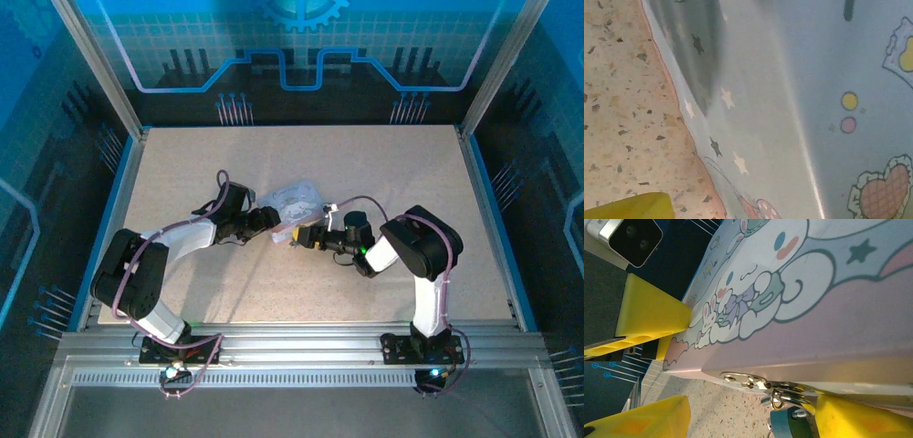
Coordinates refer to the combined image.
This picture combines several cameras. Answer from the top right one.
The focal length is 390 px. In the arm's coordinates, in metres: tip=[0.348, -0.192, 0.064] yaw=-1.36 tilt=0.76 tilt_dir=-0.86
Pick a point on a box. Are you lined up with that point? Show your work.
Box: at (880, 31)
Spot straight below the gripper: (804, 214)
Offset right in the picture ≈ -0.001 m
Offset up in the picture ≈ 0.044 m
Picture right, in the arm's axes = (cos(yaw), sin(yaw)) = (cos(-1.36), sin(-1.36)) = (0.209, -0.978)
Picture up, in the arm's axes = (-sin(yaw), cos(yaw)) = (0.978, 0.209)
Move = offset right × picture right + offset up × picture up = -0.001 × (0.209, -0.978) + 0.044 × (0.978, 0.209) = (0.043, 0.010) m
New position = tip + move = (0.348, -0.192) + (0.043, 0.010) = (0.391, -0.182) m
Distance to move = √(0.043² + 0.010²) = 0.044 m
Lined up (within 0.02 m)? 0.044 ≥ 0.02, so no
